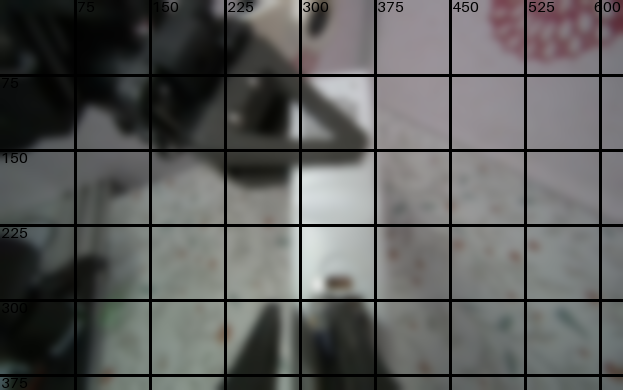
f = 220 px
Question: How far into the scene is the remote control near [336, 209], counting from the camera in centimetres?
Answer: 10.7 cm.

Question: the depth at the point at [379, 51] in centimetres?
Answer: 64.5 cm.

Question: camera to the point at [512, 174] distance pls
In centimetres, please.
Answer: 43.5 cm.

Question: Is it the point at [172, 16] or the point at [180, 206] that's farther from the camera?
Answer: The point at [180, 206].

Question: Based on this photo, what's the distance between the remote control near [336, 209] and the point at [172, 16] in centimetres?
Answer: 11.3 cm.

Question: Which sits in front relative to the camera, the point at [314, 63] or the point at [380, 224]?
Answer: The point at [380, 224].

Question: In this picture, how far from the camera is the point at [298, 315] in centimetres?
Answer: 9.8 cm.

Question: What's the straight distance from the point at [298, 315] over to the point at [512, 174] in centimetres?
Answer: 53.8 cm.

